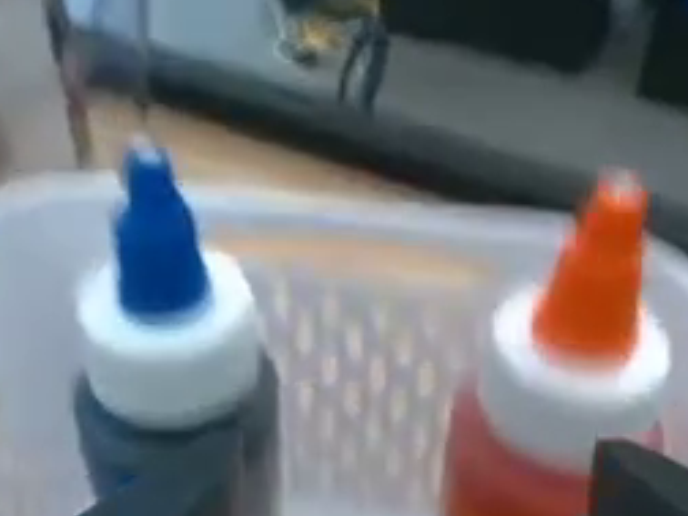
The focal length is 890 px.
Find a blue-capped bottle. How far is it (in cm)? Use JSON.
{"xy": [178, 380], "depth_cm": 13.2}
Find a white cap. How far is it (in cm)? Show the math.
Location: (561, 405)
Endpoints: (480, 362), (661, 404)
Apparent size = √((661 − 480)² + (404 − 362)²) = 186 px
Real size ≈ 2.7 cm
Distance = focal length × real size ÷ apparent size = 890 × 2.7 ÷ 186 = 12.9 cm
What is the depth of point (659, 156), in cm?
200.6
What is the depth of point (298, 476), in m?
0.226
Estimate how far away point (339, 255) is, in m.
0.177
